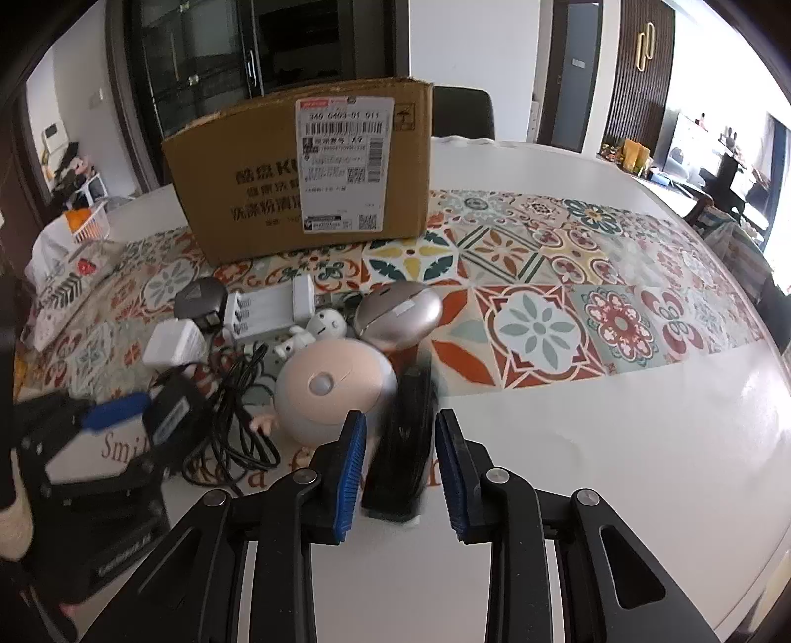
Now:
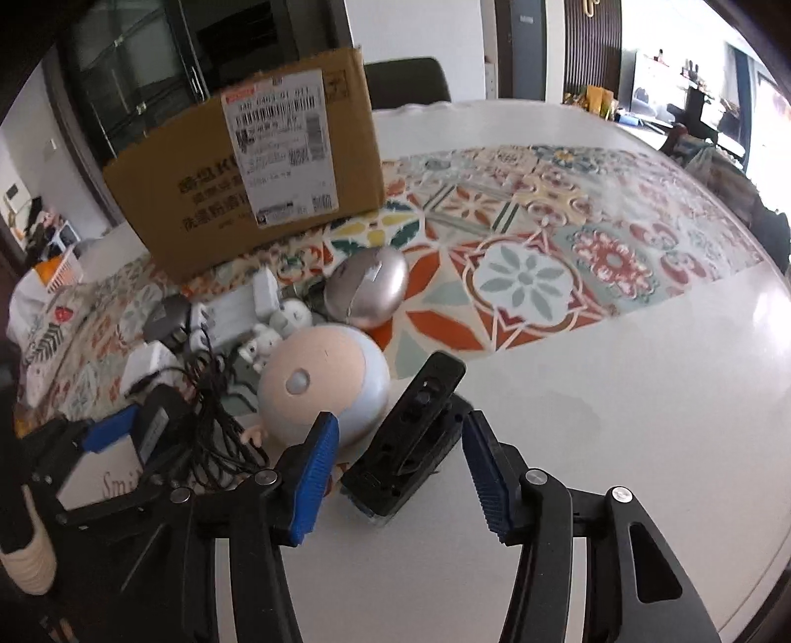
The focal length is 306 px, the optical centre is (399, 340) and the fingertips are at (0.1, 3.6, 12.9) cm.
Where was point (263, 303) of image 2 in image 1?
[301, 307]
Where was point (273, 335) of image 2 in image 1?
[309, 338]
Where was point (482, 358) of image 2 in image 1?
[491, 392]
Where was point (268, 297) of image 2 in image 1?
[307, 302]
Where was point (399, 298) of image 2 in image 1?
[429, 327]
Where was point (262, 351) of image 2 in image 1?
[296, 351]
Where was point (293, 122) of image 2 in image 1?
[358, 142]
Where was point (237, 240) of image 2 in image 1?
[280, 239]
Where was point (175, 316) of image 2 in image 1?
[210, 299]
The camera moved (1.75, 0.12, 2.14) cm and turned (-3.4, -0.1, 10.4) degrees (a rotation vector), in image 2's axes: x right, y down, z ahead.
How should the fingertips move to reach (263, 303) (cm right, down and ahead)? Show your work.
Match in image 1: (301, 307)
Lens distortion: too large to triangulate
Depth ~ 19.6 cm
Right of the camera ~ -9.5 cm
Down from the camera ~ -2.6 cm
From the fingertips = (right, down, depth) - fingertips = (-9.5, -2.6, 19.6) - (0.1, 3.6, 12.9) = (-9.6, -6.2, 6.7) cm
If I closed now, would that point be between the fingertips? no
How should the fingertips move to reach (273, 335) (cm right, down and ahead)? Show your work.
Match in image 1: (309, 338)
Lens distortion: too large to triangulate
Depth ~ 17.4 cm
Right of the camera ~ -7.7 cm
Down from the camera ~ -0.3 cm
From the fingertips = (right, down, depth) - fingertips = (-7.7, -0.3, 17.4) - (0.1, 3.6, 12.9) = (-7.8, -3.9, 4.5) cm
If I closed now, would that point be between the fingertips? no
